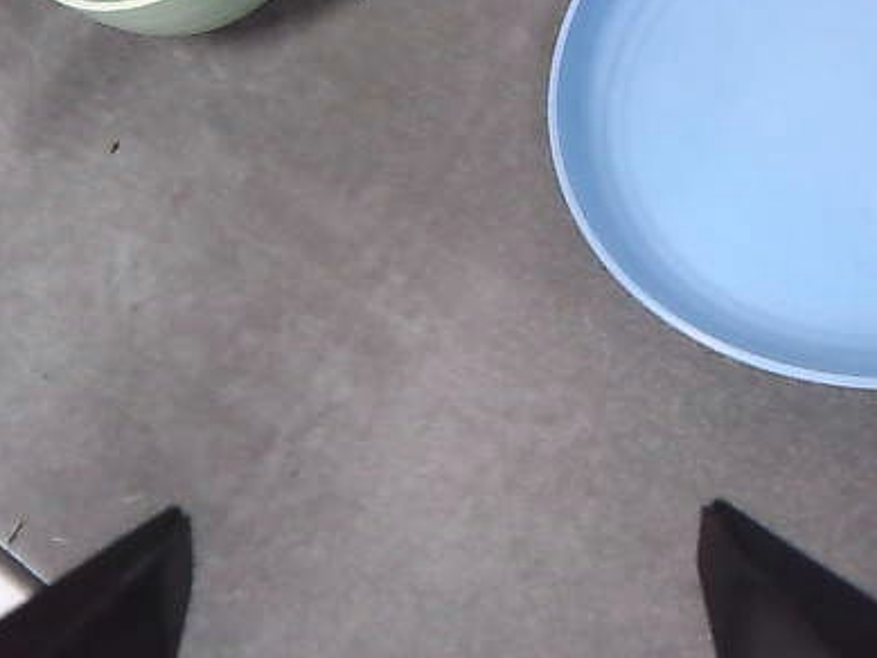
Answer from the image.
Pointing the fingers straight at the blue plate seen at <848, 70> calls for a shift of 12.9 cm to the right and 2.1 cm up.
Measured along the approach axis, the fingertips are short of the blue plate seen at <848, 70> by 22.7 cm.
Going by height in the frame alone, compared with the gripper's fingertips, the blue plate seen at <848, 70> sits higher.
